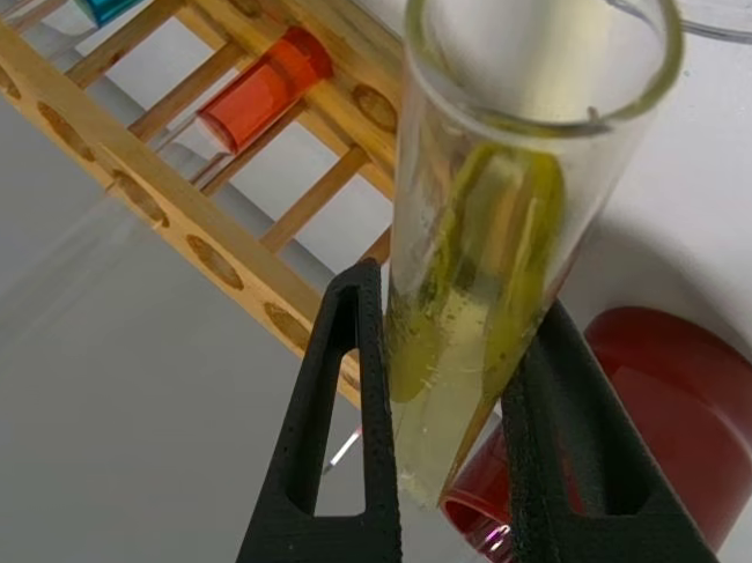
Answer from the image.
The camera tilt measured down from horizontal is 20°.
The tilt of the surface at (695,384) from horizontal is 84°.
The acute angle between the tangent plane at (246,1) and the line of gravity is 86°.
